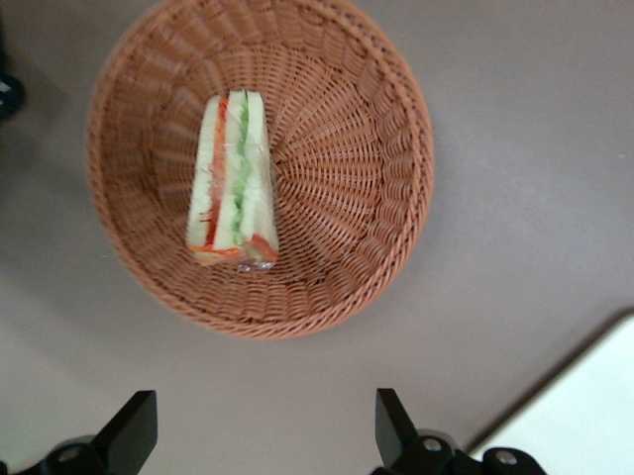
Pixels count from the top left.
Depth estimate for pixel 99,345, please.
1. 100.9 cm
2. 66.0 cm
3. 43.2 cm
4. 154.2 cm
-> 3. 43.2 cm
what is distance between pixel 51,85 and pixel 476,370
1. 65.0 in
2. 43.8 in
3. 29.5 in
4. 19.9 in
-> 4. 19.9 in
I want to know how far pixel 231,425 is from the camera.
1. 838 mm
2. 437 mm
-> 2. 437 mm
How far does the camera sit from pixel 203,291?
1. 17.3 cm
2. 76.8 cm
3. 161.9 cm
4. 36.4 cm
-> 4. 36.4 cm
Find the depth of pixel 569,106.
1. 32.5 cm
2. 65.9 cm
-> 1. 32.5 cm
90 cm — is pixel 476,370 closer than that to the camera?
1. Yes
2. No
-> 1. Yes
